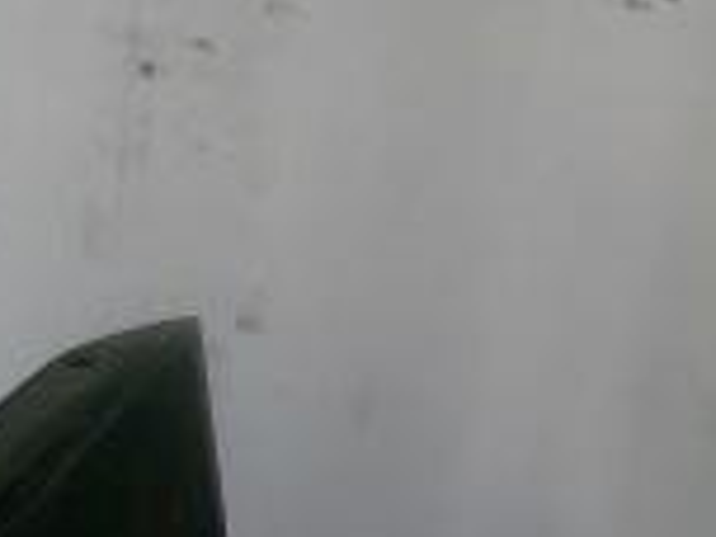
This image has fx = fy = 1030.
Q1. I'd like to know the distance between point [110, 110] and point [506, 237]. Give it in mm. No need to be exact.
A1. 116

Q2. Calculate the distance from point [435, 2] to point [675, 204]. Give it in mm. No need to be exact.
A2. 89

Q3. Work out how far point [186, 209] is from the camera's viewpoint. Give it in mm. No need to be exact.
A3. 307

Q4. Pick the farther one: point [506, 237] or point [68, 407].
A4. point [506, 237]

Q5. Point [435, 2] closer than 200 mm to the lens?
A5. no

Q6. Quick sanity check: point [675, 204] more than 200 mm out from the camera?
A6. yes

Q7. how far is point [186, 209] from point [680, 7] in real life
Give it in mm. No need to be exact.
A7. 151

